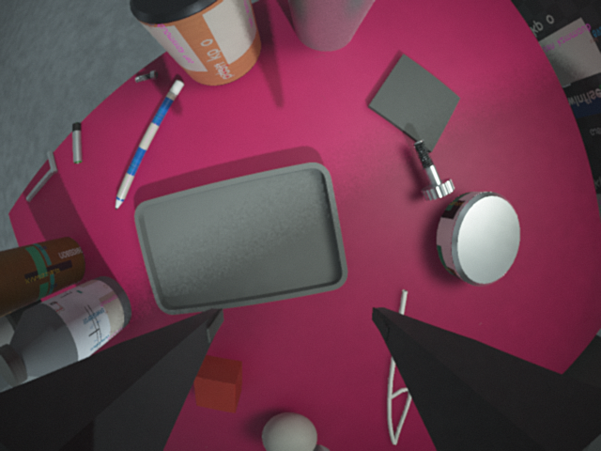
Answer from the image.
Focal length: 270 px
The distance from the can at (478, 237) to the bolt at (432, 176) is 66 millimeters.
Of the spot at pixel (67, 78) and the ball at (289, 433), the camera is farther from the spot at pixel (67, 78).
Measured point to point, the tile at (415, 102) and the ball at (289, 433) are 326 millimeters apart.
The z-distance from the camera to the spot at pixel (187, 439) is 254 millimeters.
